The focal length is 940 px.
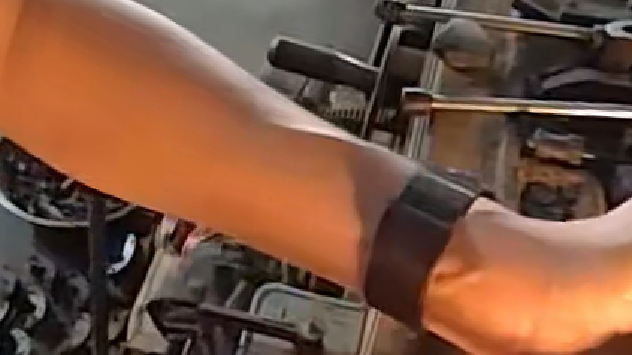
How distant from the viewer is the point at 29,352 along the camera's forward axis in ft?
5.080

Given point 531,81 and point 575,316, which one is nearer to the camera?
point 575,316

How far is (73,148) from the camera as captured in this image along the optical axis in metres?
0.364

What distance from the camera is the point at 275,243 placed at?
1.153 feet

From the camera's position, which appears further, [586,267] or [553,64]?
[553,64]

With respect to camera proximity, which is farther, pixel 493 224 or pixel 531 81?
pixel 531 81

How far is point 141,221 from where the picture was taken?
5.849ft

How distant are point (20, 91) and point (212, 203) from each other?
86 millimetres

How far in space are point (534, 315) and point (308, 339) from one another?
32.7 centimetres

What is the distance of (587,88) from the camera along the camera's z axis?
1.825 feet

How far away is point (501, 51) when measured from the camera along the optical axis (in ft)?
1.901

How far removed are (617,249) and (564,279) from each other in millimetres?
19

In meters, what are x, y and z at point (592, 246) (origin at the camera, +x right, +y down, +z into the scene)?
(0.087, 0.022, 0.305)

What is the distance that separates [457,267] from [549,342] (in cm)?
3.7

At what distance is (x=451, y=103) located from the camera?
539 millimetres

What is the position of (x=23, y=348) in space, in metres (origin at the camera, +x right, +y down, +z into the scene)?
(-0.481, 0.280, 1.542)

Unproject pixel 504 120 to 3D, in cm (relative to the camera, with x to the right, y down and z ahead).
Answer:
(10.6, -3.3, 53.8)

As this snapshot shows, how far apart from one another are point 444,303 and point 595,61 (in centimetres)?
29.1

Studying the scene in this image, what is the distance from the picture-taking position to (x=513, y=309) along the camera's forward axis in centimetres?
31.3

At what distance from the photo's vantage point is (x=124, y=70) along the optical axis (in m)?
0.356
